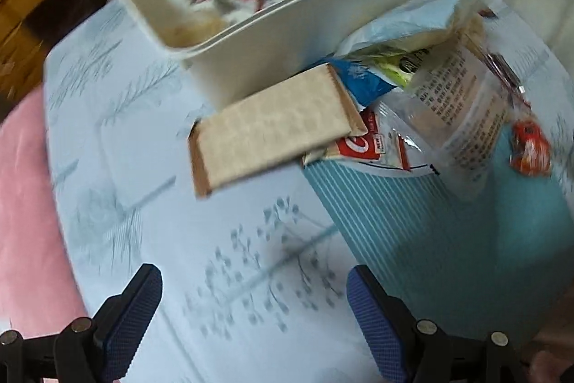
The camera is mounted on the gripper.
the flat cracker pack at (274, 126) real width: 5.6 centimetres
